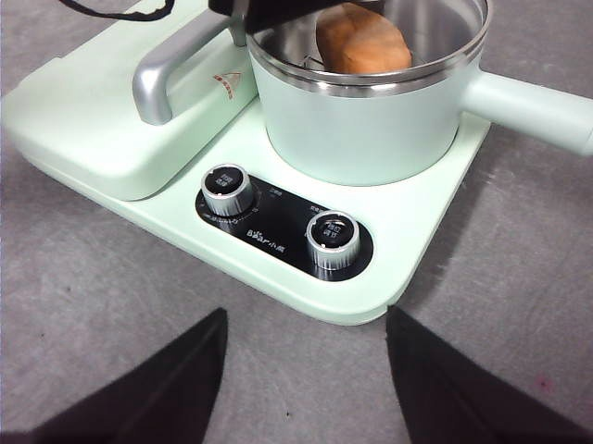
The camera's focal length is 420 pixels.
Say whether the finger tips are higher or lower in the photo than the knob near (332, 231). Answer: lower
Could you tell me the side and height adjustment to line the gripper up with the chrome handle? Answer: 101 mm left / 68 mm up
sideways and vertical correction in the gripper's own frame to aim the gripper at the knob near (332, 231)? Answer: 17 mm right / 28 mm down
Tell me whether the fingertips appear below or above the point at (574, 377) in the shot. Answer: above
